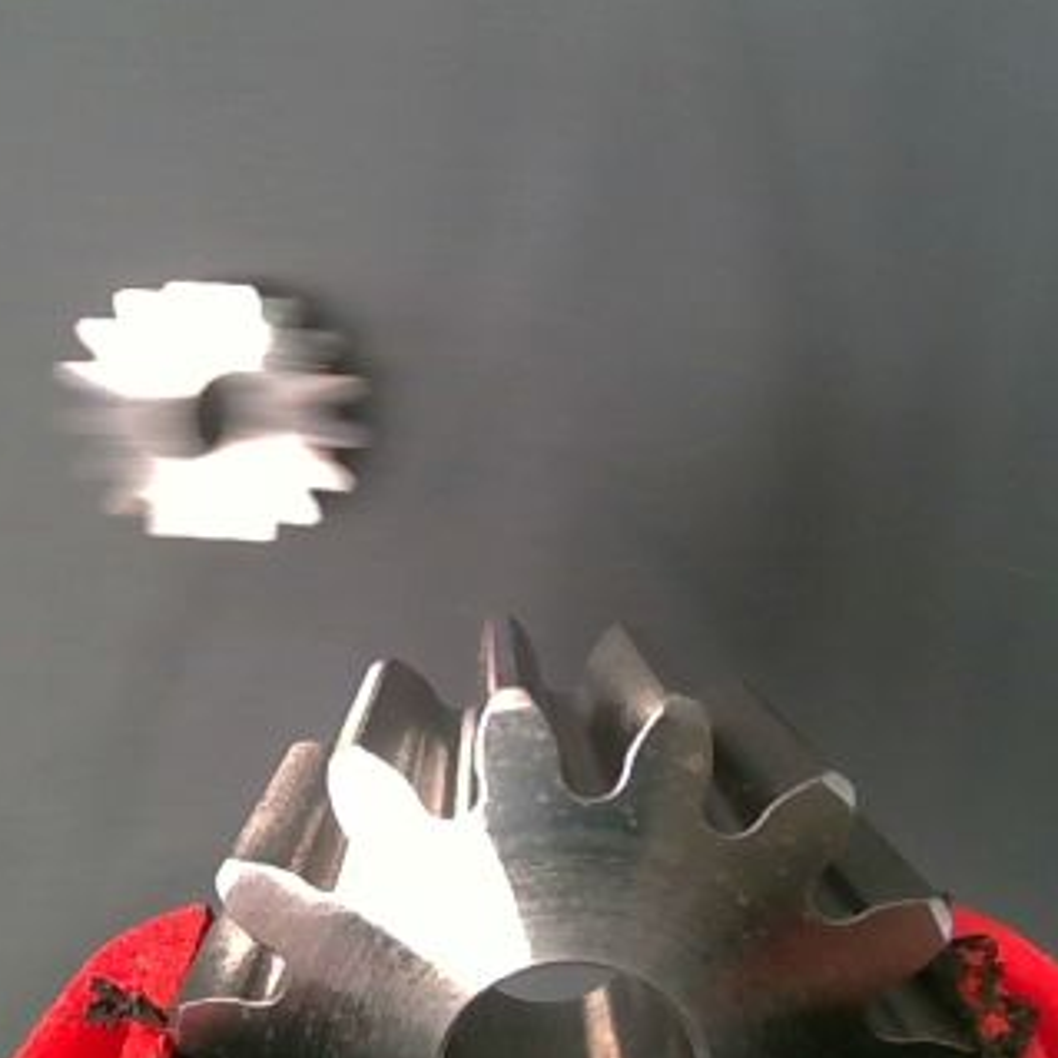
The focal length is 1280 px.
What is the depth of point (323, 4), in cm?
21.0
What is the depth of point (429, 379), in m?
0.227
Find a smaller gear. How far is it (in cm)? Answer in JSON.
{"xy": [230, 402], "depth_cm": 22.5}
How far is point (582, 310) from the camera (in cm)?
22.3
